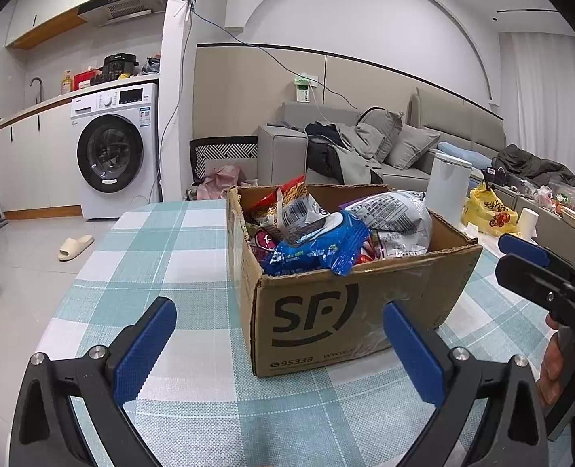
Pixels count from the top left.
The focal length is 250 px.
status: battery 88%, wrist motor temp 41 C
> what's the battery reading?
The battery is at 88%.
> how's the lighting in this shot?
Bright and fairly even
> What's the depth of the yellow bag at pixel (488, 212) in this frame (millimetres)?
804
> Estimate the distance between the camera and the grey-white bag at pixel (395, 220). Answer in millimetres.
219
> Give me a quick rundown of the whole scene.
An open cardboard box full of shiny packets sits on a checked cloth, with dark gripper fingers with blue pads in the foreground. Behind it is a living area with grey seating and cushions, plus a white cylinder and a yellow bag on the right. A front-loading washing machine stands under a counter at the left.
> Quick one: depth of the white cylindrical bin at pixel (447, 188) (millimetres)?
795
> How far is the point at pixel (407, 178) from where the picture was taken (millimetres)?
1762
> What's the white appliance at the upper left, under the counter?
It's a front-loading washing machine with a dark round door.
